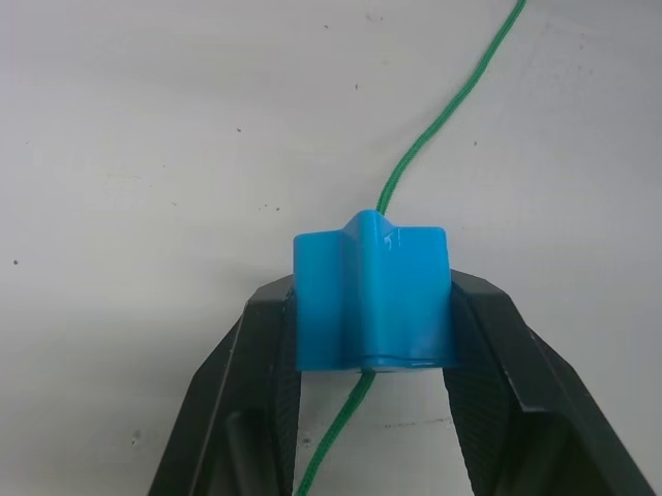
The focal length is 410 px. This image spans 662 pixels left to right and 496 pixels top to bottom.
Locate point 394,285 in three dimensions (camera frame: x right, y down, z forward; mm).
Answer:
(12, 8, 79)

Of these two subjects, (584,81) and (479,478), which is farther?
(584,81)

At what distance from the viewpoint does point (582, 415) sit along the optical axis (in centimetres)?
6.0

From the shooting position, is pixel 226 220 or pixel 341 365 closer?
pixel 341 365

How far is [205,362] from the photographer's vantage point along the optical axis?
71mm

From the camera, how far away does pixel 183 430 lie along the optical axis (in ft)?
0.200

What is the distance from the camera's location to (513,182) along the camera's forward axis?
14.4 cm

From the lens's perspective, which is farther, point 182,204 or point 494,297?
point 182,204

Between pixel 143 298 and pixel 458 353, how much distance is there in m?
0.089

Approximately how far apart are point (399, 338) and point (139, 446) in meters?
0.071

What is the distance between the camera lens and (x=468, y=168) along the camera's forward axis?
0.143 metres

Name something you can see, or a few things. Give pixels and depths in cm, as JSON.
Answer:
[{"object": "blue block", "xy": [371, 300], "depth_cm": 7.6}]

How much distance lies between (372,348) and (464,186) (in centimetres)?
8.7

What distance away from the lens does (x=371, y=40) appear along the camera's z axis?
160 millimetres

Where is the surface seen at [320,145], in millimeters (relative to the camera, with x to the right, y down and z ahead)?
(-4, -35, 141)

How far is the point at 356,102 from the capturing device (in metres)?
0.149

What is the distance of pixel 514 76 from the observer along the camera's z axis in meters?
0.162

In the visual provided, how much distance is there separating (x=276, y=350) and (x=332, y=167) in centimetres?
8.5
